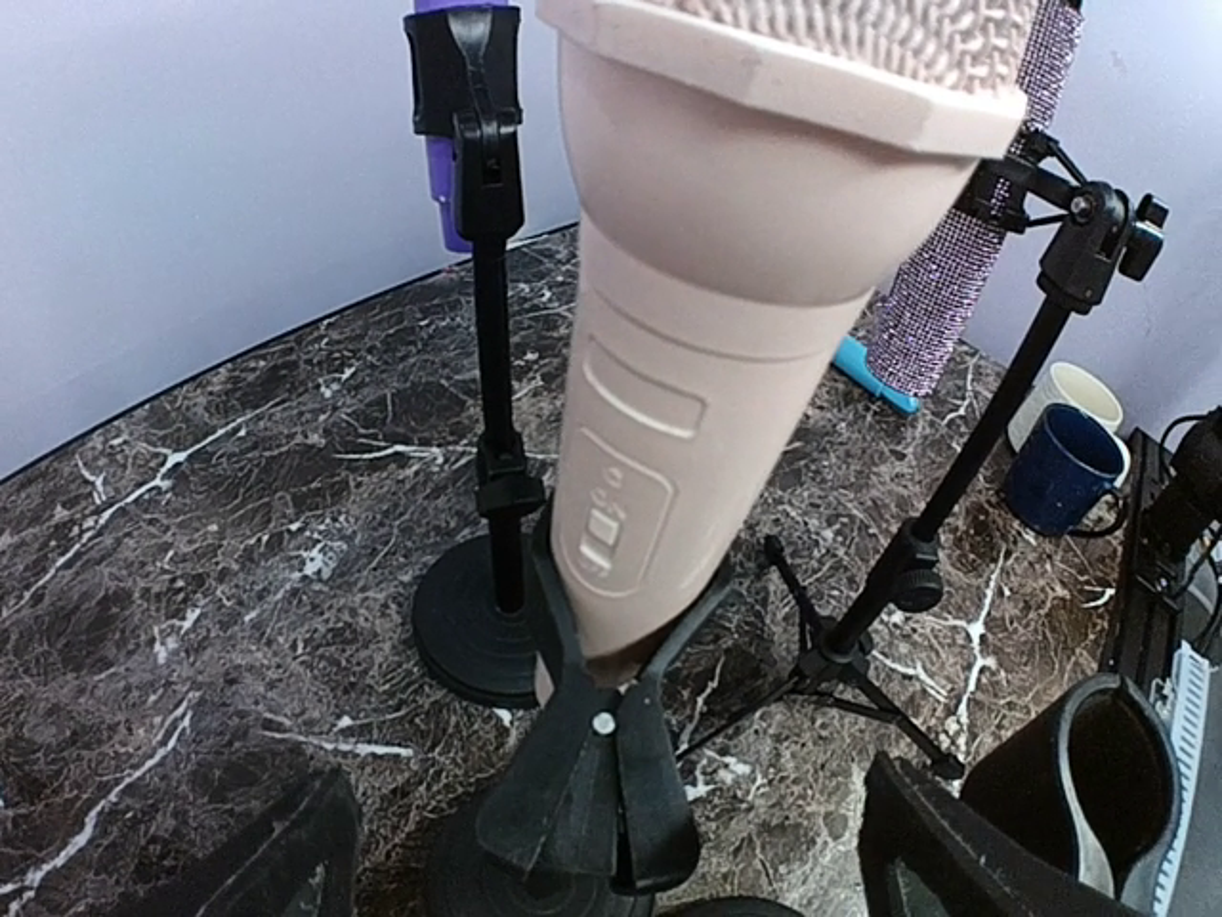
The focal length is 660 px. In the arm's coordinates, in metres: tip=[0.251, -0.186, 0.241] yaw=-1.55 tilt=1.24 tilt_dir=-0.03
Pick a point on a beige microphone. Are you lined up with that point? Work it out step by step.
Beige microphone: at (770, 151)
Spot straight below the gripper: (599, 830)
Error right in the picture ≈ 0.001 m
Error up in the picture ≈ 0.023 m
Picture right, in the arm's axes = (cos(yaw), sin(yaw)) = (cos(-1.55), sin(-1.55)) = (0.021, -1.000)
Picture up, in the arm's axes = (-sin(yaw), cos(yaw)) = (1.000, 0.021)
Move = error right · picture right + error up · picture up = 0.001 · (0.021, -1.000) + 0.023 · (1.000, 0.021) = (0.023, -0.001) m
New position = tip + move = (0.251, -0.186) + (0.023, -0.001) = (0.274, -0.187) m
Length of the move = √(0.023² + (-0.001)²) = 0.023 m
Lined up (within 0.02 m)? 0.023 ≥ 0.02, so no
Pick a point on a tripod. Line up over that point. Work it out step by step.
Tripod: at (1104, 237)
Spot straight below the gripper: (599, 830)
Error right in the picture ≈ 0.142 m
Error up in the picture ≈ 0.121 m
Picture right, in the arm's axes = (cos(yaw), sin(yaw)) = (cos(-1.55), sin(-1.55)) = (0.021, -1.000)
Picture up, in the arm's axes = (-sin(yaw), cos(yaw)) = (1.000, 0.021)
Move = error right · picture right + error up · picture up = 0.142 · (0.021, -1.000) + 0.121 · (1.000, 0.021) = (0.124, -0.139) m
New position = tip + move = (0.251, -0.186) + (0.124, -0.139) = (0.375, -0.325) m
Length of the move = √(0.124² + (-0.139)²) = 0.186 m
Lined up already (within 0.02 m)? 0.186 ≥ 0.02, so no
